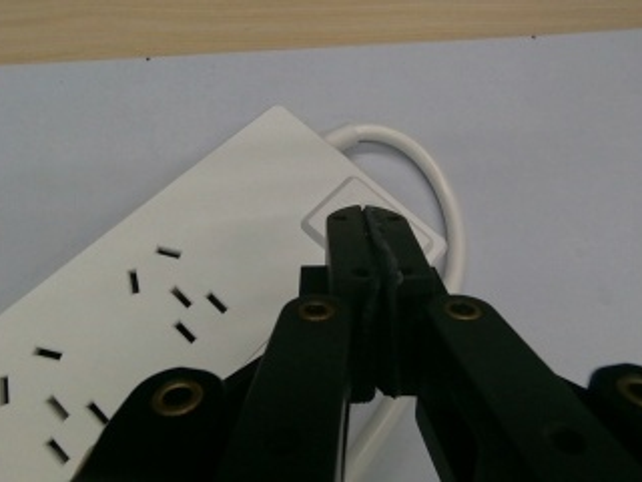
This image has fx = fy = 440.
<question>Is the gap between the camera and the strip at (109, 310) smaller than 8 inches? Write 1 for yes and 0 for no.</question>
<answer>1</answer>
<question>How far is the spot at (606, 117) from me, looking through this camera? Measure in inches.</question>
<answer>8.4 inches</answer>
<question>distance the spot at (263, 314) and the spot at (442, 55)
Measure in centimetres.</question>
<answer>16.6 centimetres</answer>
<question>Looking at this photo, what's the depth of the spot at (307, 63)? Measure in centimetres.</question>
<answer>21.2 centimetres</answer>
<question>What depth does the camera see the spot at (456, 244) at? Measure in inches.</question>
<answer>6.7 inches</answer>
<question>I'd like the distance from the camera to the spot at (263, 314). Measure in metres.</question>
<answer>0.137 metres</answer>
